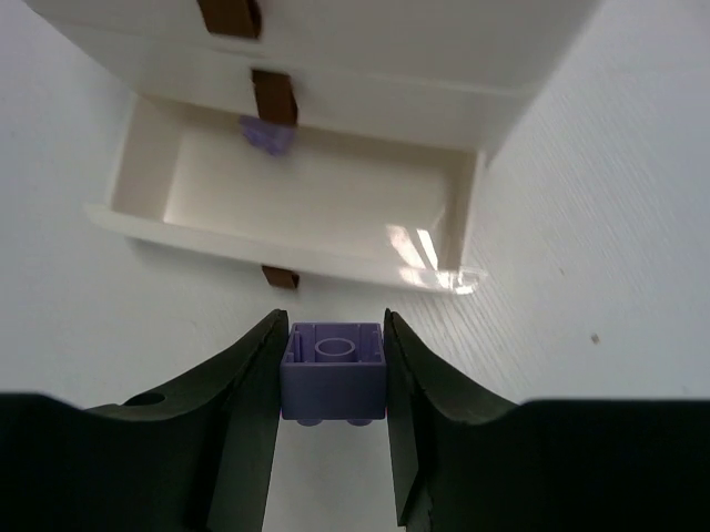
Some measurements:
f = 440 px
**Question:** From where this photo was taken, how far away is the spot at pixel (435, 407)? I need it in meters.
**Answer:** 0.069 m.

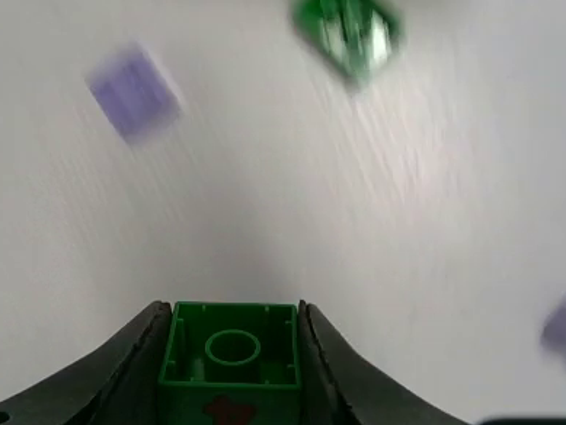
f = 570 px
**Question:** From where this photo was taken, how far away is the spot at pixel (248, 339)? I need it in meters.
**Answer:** 0.134 m.

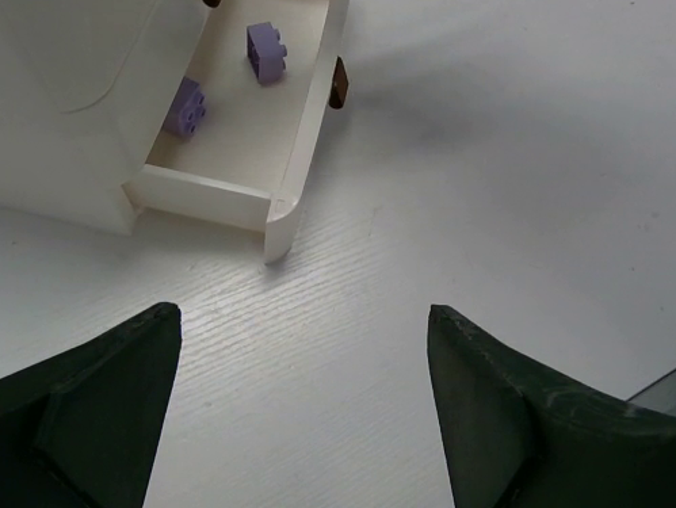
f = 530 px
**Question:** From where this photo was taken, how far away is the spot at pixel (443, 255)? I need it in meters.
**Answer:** 0.408 m.

